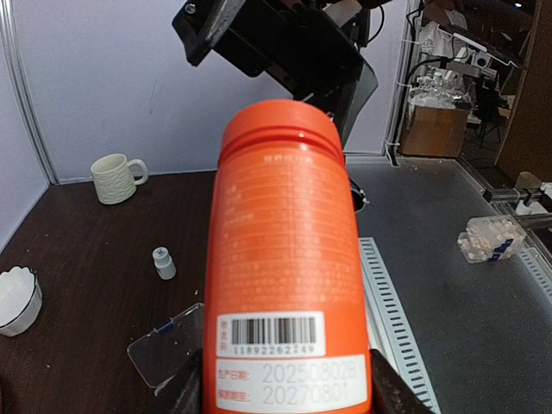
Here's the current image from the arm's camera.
Query: How far away from the viewer does point (105, 397) sit, in m? Just the number.
Result: 0.280
Query: Any idea how far point (501, 94) is from point (69, 350), in m? Just the number.
Result: 4.416
Query: What's the camera depth reading for point (493, 311), in m? Just the number.
Result: 0.385
Query: Which is further off, point (477, 264) or point (69, 350)?
Result: point (477, 264)
Query: am i right that point (442, 129) is further from camera than point (501, 94)
Result: no
